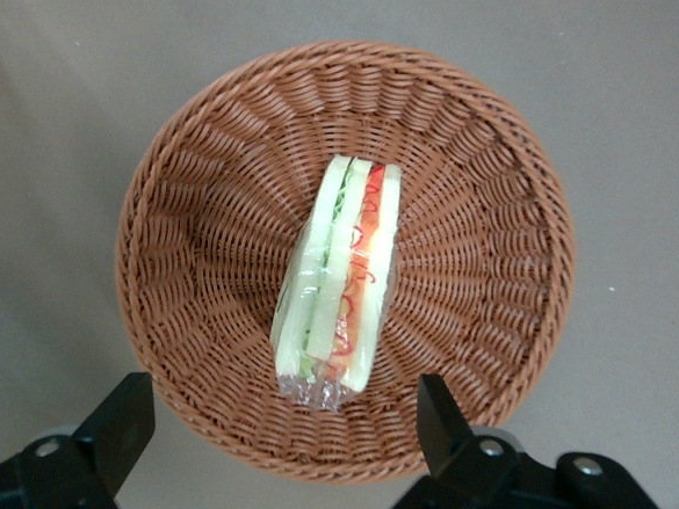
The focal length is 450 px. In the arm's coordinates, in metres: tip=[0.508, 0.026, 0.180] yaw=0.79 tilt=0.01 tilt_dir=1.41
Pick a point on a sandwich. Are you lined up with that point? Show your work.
Sandwich: at (336, 283)
Spot straight below the gripper: (296, 318)
Gap right in the image ≈ 0.021 m
Gap up in the image ≈ 0.013 m
Image right, in the arm's axes = (cos(yaw), sin(yaw)) = (cos(0.79), sin(0.79)) = (0.704, 0.710)
Image up, in the arm's axes = (-sin(yaw), cos(yaw)) = (-0.710, 0.704)
Move = gap right × image right + gap up × image up = 0.021 × (0.704, 0.710) + 0.013 × (-0.710, 0.704) = (0.006, 0.024) m
New position = tip + move = (0.508, 0.026) + (0.006, 0.024) = (0.514, 0.050) m
Distance to move = √(0.006² + 0.024²) = 0.025 m
Lined up (within 0.02 m)? 0.025 ≥ 0.02, so no
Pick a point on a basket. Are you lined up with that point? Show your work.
Basket: at (204, 219)
Spot straight below the gripper: (296, 318)
Gap right in the image ≈ -0.071 m
Gap up in the image ≈ 0.039 m
Image right, in the arm's axes = (cos(yaw), sin(yaw)) = (cos(0.79), sin(0.79)) = (0.704, 0.710)
Image up, in the arm's axes = (-sin(yaw), cos(yaw)) = (-0.710, 0.704)
Move = gap right × image right + gap up × image up = -0.071 × (0.704, 0.710) + 0.039 × (-0.710, 0.704) = (-0.078, -0.023) m
New position = tip + move = (0.508, 0.026) + (-0.078, -0.023) = (0.430, 0.003) m
Distance to move = √((-0.078)² + (-0.023)²) = 0.081 m
Lined up (within 0.02 m)? 0.081 ≥ 0.02, so no
